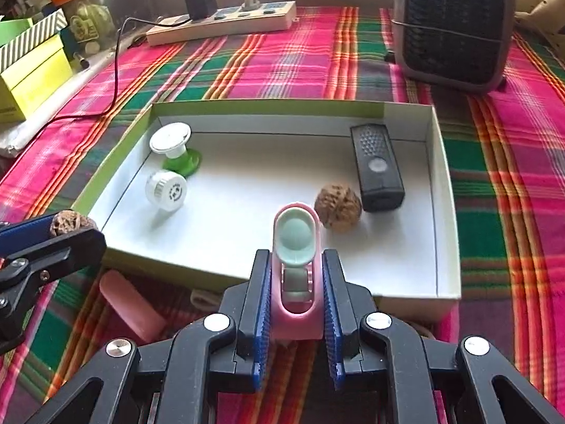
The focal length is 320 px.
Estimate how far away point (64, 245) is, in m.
0.12
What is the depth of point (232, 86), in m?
0.33
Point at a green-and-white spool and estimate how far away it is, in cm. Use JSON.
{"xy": [175, 147], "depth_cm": 22.3}
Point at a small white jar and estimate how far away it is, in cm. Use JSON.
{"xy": [167, 192], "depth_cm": 20.9}
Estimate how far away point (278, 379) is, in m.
0.14
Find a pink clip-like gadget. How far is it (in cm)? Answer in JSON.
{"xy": [296, 247], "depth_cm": 11.0}
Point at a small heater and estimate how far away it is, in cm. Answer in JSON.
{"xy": [452, 21], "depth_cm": 23.9}
